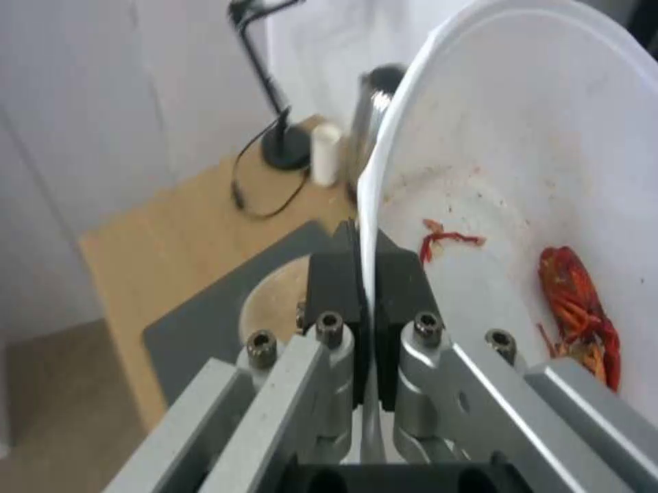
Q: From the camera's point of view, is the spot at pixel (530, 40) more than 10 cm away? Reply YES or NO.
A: YES
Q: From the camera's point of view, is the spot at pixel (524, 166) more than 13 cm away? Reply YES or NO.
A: YES
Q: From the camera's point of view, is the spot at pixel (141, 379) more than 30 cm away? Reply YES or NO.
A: YES
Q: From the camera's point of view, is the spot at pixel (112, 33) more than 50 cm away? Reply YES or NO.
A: YES
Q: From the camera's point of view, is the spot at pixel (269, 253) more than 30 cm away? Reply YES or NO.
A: YES
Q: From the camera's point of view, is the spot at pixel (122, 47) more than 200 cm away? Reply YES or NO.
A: NO
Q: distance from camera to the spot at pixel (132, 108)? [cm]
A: 110.9
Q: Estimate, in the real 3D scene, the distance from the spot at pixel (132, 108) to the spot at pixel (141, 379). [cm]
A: 84.0
